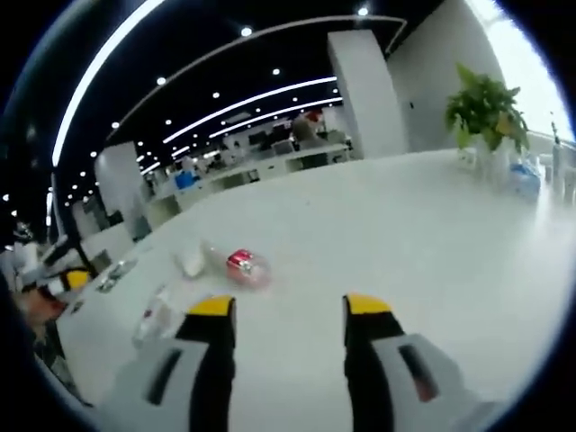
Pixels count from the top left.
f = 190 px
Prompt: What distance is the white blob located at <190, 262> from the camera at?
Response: Approx. 0.285 m.

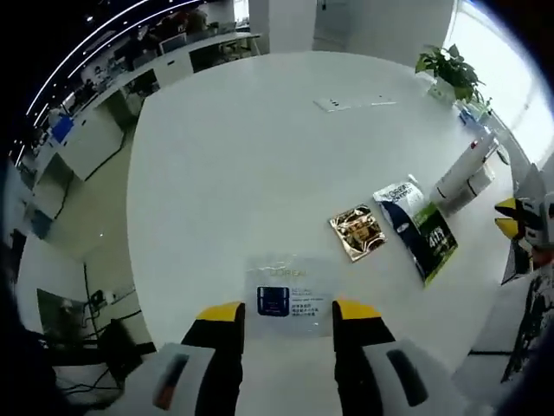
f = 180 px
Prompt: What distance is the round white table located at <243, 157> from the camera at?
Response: Approx. 0.277 m.

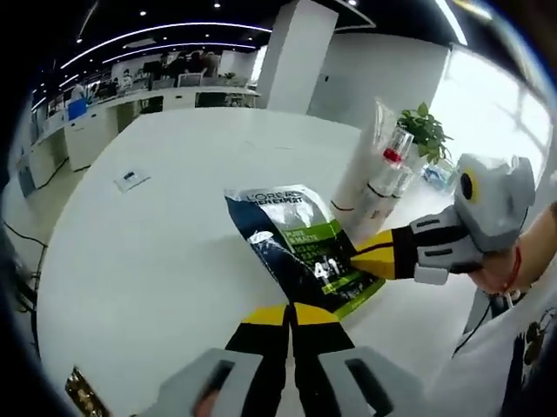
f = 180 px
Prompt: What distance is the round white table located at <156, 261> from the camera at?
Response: Approx. 0.159 m.

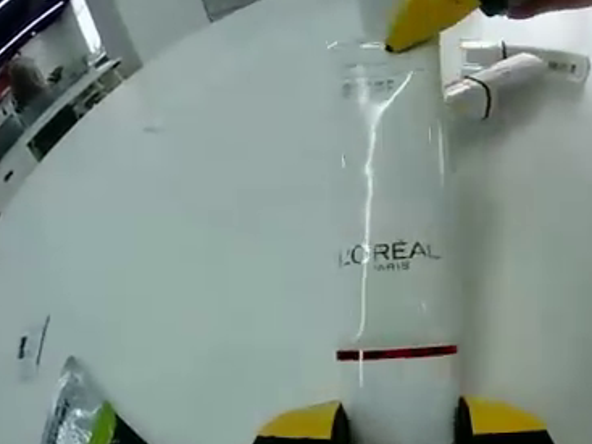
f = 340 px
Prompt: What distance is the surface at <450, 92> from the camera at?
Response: Approx. 0.207 m.

